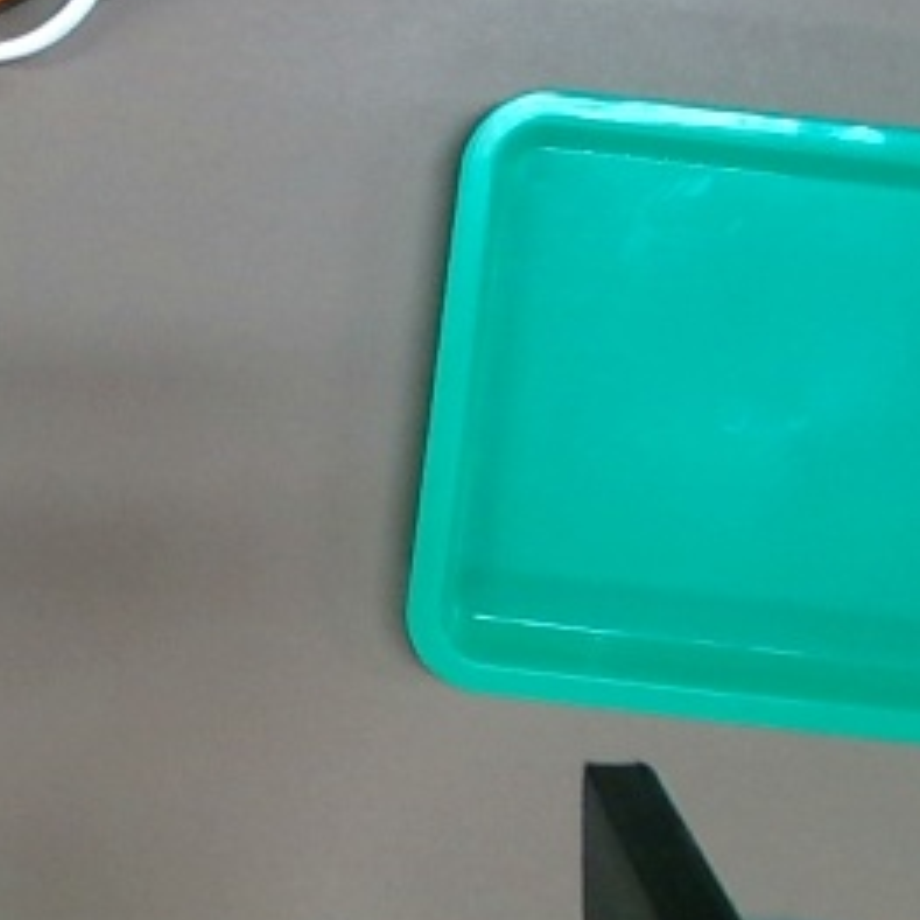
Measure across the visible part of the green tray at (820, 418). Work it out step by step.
True size ≈ 25.9 cm
Edge pixels: (796, 725), (863, 127)
Apparent size = √((863 - 796)² + (725 - 127)²) = 602 px
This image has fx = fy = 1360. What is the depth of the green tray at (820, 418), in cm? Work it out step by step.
Distance from the camera = focal length · true size / apparent size = 1360 · 25.9 / 602 = 58.5 cm
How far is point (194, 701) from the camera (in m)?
0.629
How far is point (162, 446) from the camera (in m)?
0.615
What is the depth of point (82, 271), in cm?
60.7
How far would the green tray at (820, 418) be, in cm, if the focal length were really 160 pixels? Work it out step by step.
Distance from the camera = focal length · true size / apparent size = 160 · 25.9 / 602 = 6.9 cm
